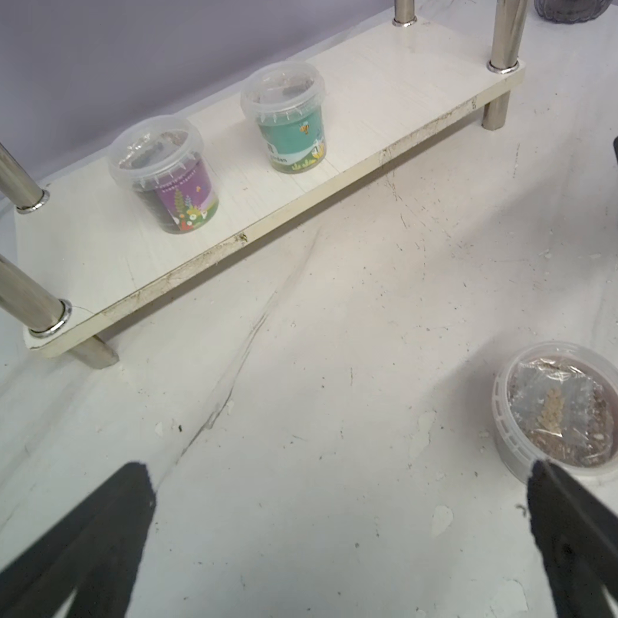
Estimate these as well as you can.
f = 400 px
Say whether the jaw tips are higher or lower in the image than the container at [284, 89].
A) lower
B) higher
A)
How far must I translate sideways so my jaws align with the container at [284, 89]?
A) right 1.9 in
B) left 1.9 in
B)
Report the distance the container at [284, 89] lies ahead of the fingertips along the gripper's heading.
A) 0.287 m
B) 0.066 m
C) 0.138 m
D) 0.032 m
A)
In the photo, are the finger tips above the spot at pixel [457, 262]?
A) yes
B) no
B)
